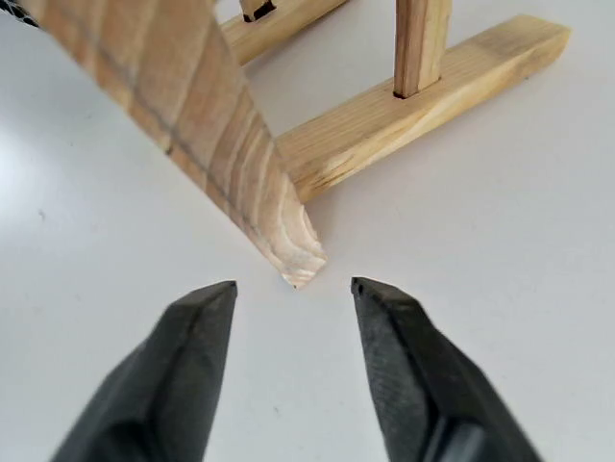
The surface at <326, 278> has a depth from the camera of 0.15 metres.
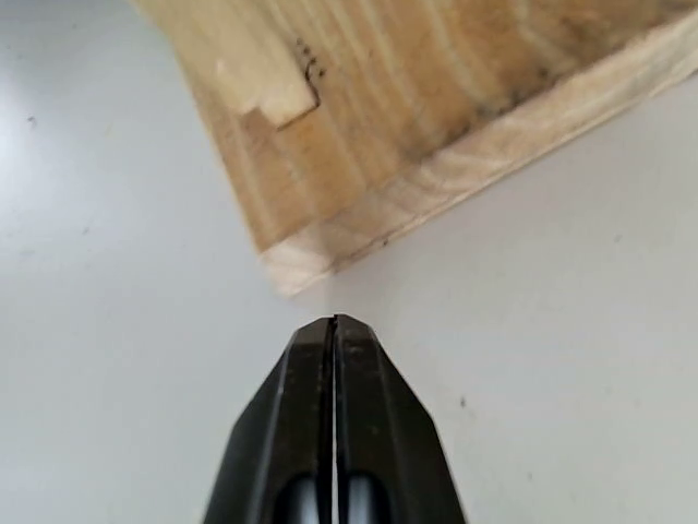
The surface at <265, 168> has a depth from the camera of 0.11 metres.
